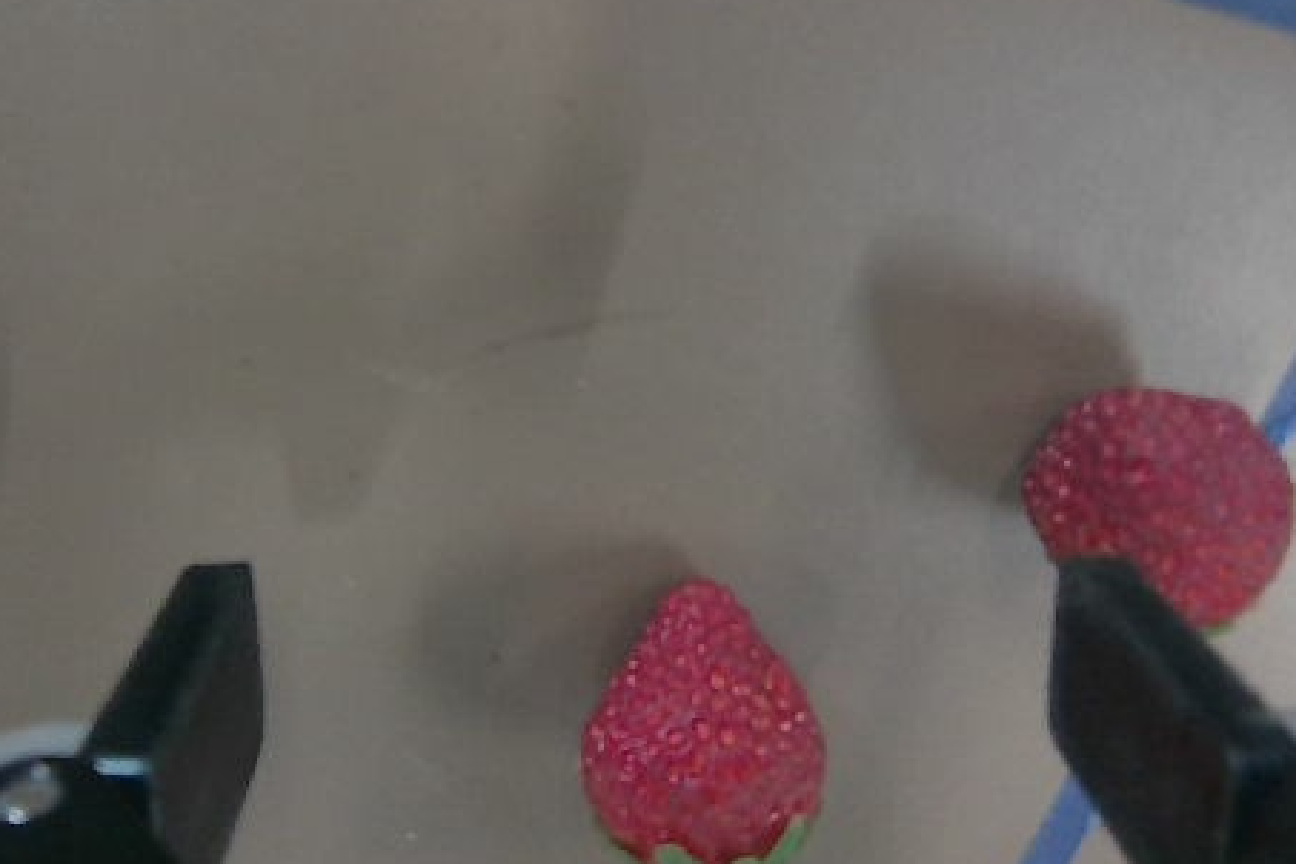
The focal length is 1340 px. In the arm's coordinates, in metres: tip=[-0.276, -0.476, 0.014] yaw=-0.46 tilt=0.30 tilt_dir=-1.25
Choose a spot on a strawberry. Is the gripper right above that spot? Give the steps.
Strawberry: pixel (699, 736)
Where the gripper would land: (613, 506)
Offset right in the picture ≈ 0.006 m
Offset up in the picture ≈ -0.021 m
Picture right, in the arm's axes = (cos(yaw), sin(yaw)) = (cos(-0.46), sin(-0.46)) = (0.896, -0.444)
Picture up, in the arm's axes = (-sin(yaw), cos(yaw)) = (0.444, 0.896)
Move = offset right * picture right + offset up * picture up = 0.006 * (0.896, -0.444) + (-0.021) * (0.444, 0.896) = (-0.004, -0.021) m
Target = tip + move = (-0.276, -0.476) + (-0.004, -0.021) = (-0.280, -0.497) m
Distance to move = sqrt((-0.004)^2 + (-0.021)^2) = 0.021 m
Lined up (within 0.02 m)? 0.021 >= 0.02, so no
